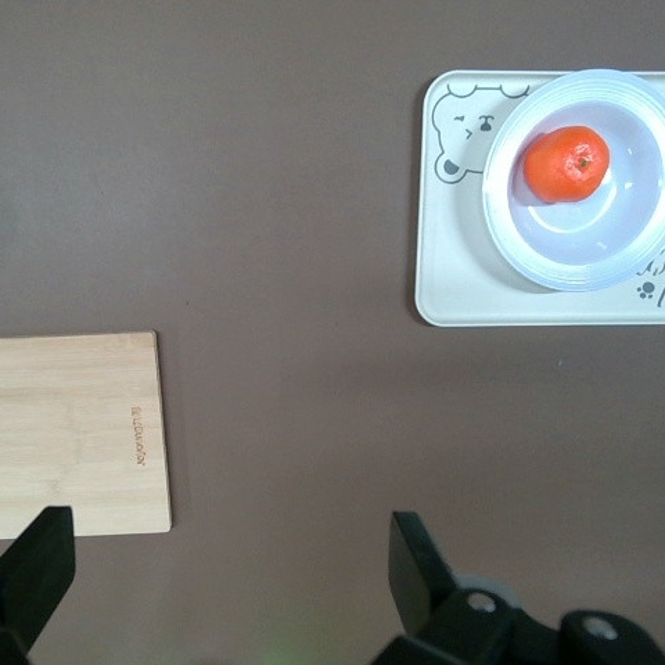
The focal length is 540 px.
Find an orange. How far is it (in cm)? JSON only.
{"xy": [567, 164], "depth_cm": 51.7}
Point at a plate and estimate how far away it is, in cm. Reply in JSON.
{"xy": [635, 209], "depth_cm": 58.3}
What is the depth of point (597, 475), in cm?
64.0
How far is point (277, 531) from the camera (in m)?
0.644
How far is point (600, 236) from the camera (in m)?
0.587
